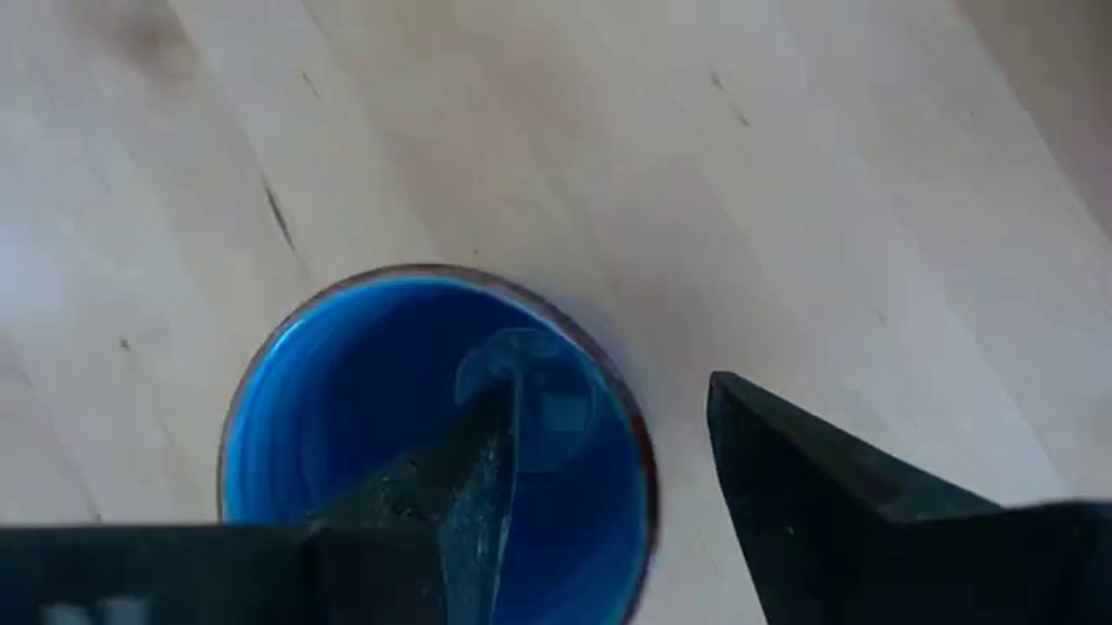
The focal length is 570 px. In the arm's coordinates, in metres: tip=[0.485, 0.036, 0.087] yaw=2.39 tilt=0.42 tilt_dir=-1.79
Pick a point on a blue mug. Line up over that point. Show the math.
Blue mug: pixel (384, 355)
Going straight down, the gripper lands at: (644, 365)
Offset right in the picture ≈ -0.066 m
Offset up in the picture ≈ 0.006 m
Picture right, in the arm's axes = (cos(yaw), sin(yaw)) = (cos(2.39), sin(2.39)) = (-0.731, 0.683)
Picture up, in the arm's axes = (-sin(yaw), cos(yaw)) = (-0.683, -0.731)
Move = offset right × picture right + offset up × picture up = -0.066 × (-0.731, 0.683) + 0.006 × (-0.683, -0.731) = (0.044, -0.049) m
Goal = tip + move = (0.485, 0.036) + (0.044, -0.049) = (0.529, -0.013) m
Length of the move = √(0.044² + (-0.049)²) = 0.066 m
Lined up to begin with (within 0.02 m)? 0.066 ≥ 0.02, so no
